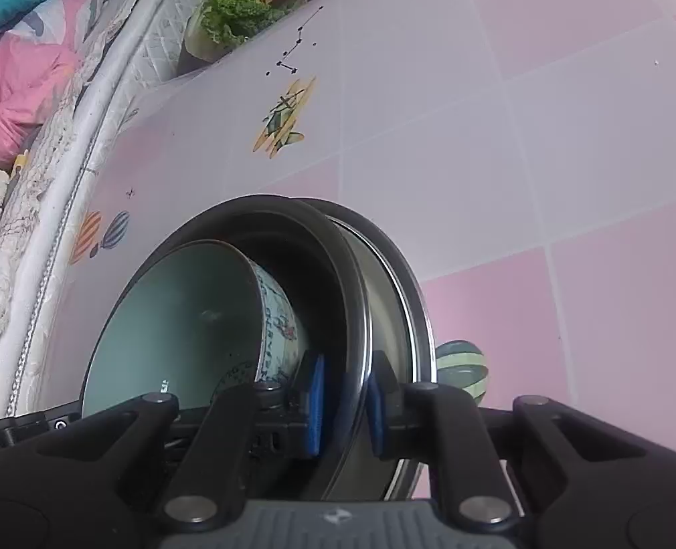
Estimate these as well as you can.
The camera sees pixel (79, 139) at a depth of 651 mm.
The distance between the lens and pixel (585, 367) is 162 mm.
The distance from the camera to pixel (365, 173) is 273 mm.
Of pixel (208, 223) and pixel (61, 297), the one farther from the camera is pixel (61, 297).
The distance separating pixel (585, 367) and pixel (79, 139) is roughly 716 mm.
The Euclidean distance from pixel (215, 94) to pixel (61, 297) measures 257 mm.
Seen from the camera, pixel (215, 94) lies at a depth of 439 mm.
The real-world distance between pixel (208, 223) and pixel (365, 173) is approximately 102 mm.
